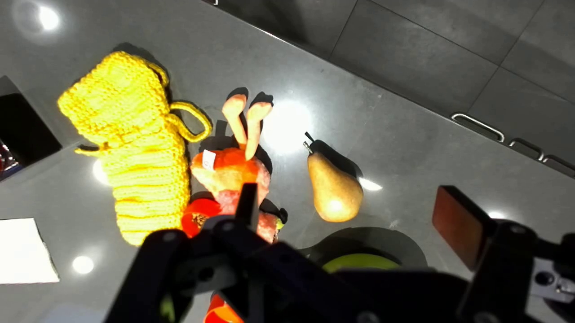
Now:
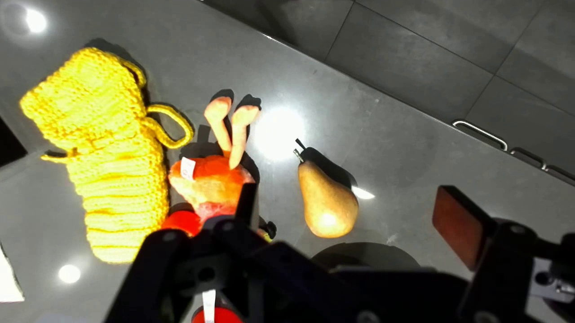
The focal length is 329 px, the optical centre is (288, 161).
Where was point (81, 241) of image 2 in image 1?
[112, 226]
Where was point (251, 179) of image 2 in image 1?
[265, 169]
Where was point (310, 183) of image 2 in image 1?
[318, 172]
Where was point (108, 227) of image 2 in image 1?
[136, 214]
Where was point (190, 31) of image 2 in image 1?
[208, 35]
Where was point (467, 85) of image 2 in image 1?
[472, 76]
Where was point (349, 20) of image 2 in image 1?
[355, 14]
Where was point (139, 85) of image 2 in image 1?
[163, 85]
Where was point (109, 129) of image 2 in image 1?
[136, 125]
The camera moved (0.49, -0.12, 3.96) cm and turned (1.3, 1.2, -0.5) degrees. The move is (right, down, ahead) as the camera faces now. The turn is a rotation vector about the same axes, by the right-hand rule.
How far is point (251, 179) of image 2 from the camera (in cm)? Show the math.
Match in image 1: (265, 169)
Lens distortion: small
With the camera's turn undone = (265, 169) rotated by (-1.3, -1.2, 0.5) degrees = (258, 176)
Shift in x = 258 - 251 = 7 px, too small to triangulate
Estimated depth ~ 41.1 cm
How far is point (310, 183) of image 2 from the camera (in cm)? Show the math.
Match in image 1: (318, 172)
Lens distortion: small
With the camera's turn undone = (318, 172) rotated by (-1.3, -1.2, 0.5) degrees = (311, 180)
Shift in y = 180 - 183 = -3 px, too small to triangulate
Estimated depth ~ 39.0 cm
